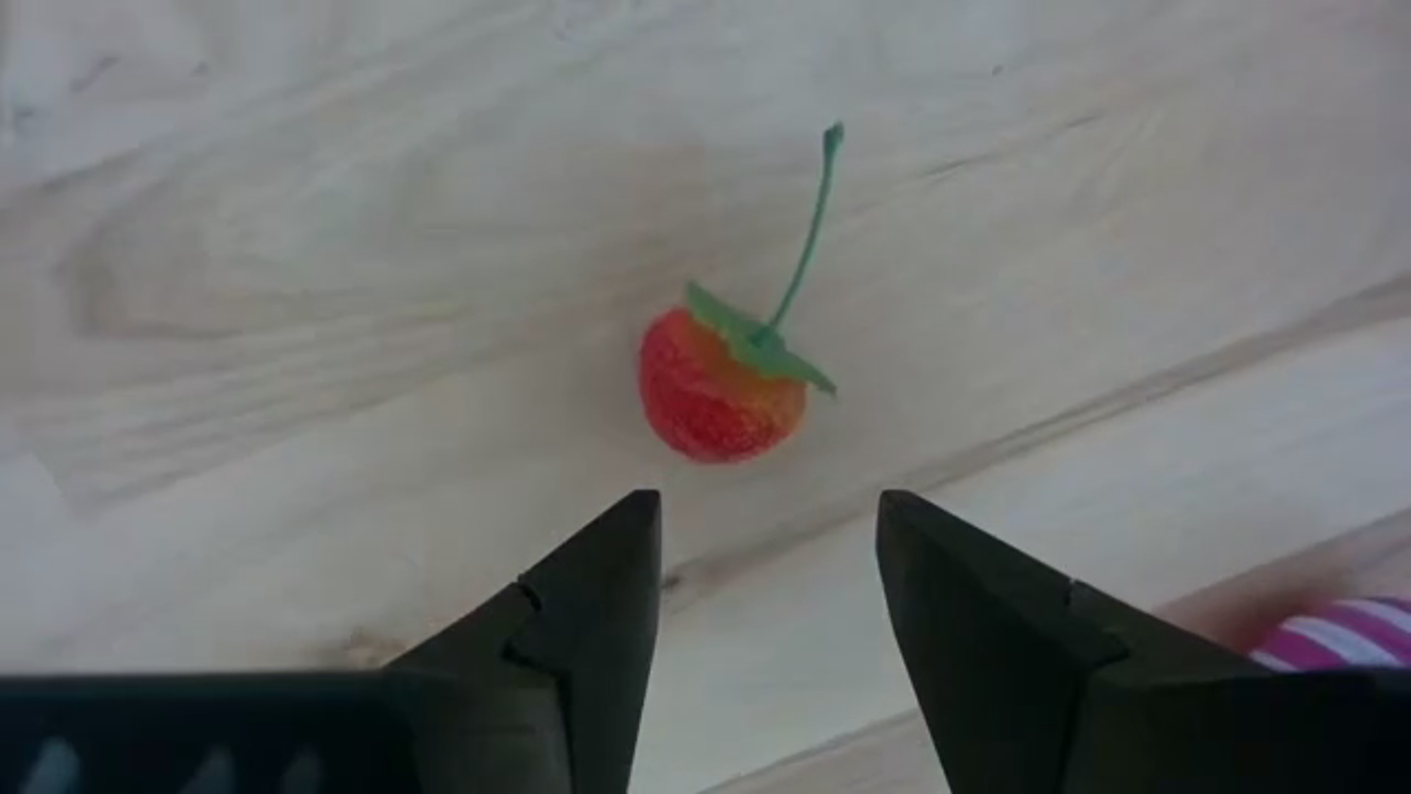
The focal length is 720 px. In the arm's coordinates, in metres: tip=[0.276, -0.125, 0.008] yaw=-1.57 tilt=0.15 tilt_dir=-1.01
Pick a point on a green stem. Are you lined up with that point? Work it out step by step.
Green stem: at (805, 256)
Spot straight below the gripper: (755, 483)
Gap right in the image ≈ 0.008 m
Gap up in the image ≈ 0.039 m
Image right, in the arm's axes = (cos(yaw), sin(yaw)) = (cos(-1.57), sin(-1.57)) = (0.001, -1.000)
Image up, in the arm's axes = (-sin(yaw), cos(yaw)) = (1.000, 0.001)
Move = gap right × image right + gap up × image up = 0.008 × (0.001, -1.000) + 0.039 × (1.000, 0.001) = (0.039, -0.008) m
New position = tip + move = (0.276, -0.125) + (0.039, -0.008) = (0.315, -0.133) m
Length of the move = √(0.039² + (-0.008)²) = 0.040 m
Lined up (within 0.02 m)? 0.040 ≥ 0.02, so no
